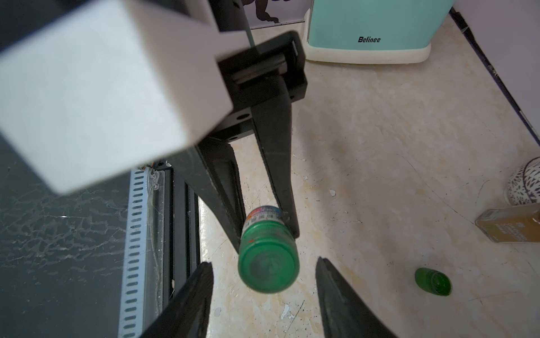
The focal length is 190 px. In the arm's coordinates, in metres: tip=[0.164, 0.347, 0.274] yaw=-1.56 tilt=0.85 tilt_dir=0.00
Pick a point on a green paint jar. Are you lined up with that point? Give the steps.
Green paint jar: pixel (269, 263)
Going straight down, the gripper lands at: (264, 269)
Gap right in the image ≈ 0.003 m
Gap up in the image ≈ 0.003 m
Image right, in the arm's axes = (cos(yaw), sin(yaw)) = (cos(-1.56), sin(-1.56)) = (0.011, -1.000)
Image up, in the arm's axes = (-sin(yaw), cos(yaw)) = (1.000, 0.011)
Move = gap right × image right + gap up × image up = 0.003 × (0.011, -1.000) + 0.003 × (1.000, 0.011) = (0.003, -0.003) m
Target = tip + move = (0.164, 0.347) + (0.003, -0.003) = (0.167, 0.344) m
Distance to move = √(0.003² + (-0.003)²) = 0.004 m
Lined up (within 0.02 m)? 0.004 < 0.02, so yes
